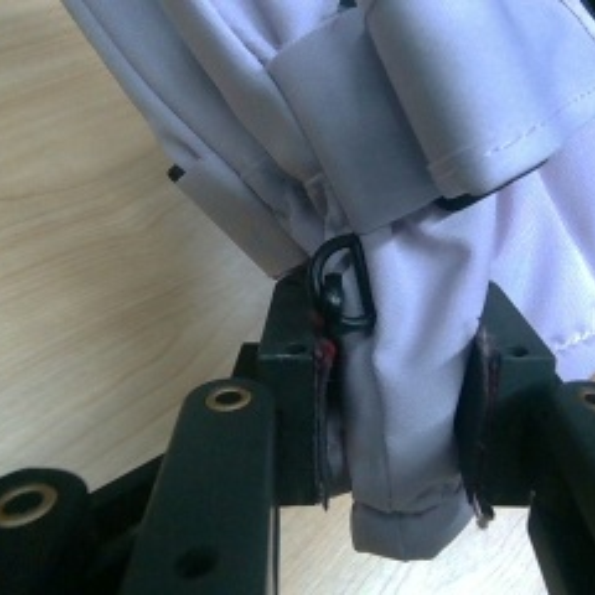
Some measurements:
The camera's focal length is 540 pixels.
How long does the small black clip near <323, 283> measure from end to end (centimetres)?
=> 1.5 cm.
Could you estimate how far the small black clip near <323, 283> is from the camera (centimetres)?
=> 8.7 cm.
